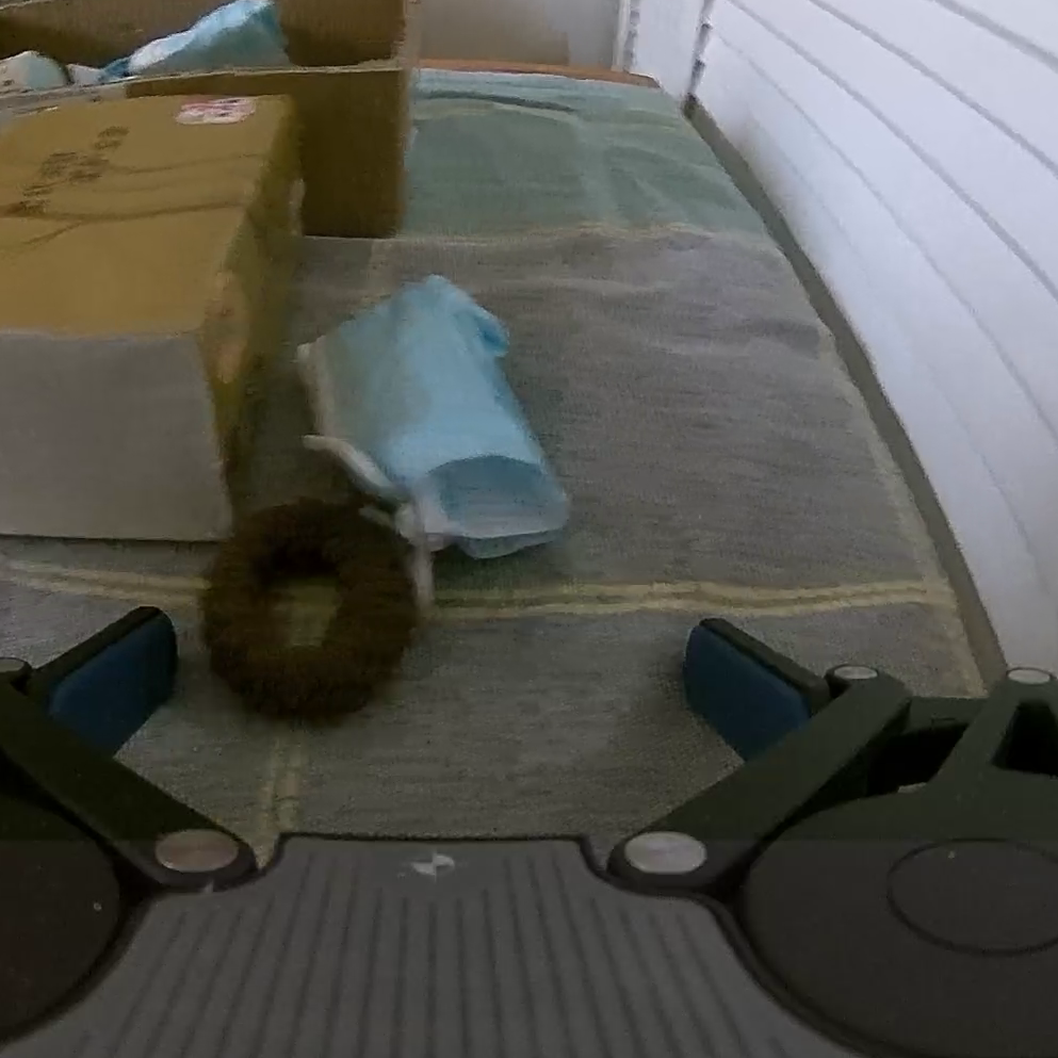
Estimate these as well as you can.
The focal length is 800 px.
Q1. With the camera turning rightward, would whatever is at the centre of the current view leave the shot later or earlier than the brown scrunchie?
A1. later

Q2. To tow the brown scrunchie further from the centre of the photo, which side of it should the rope be tied to, left or right?
A2. left

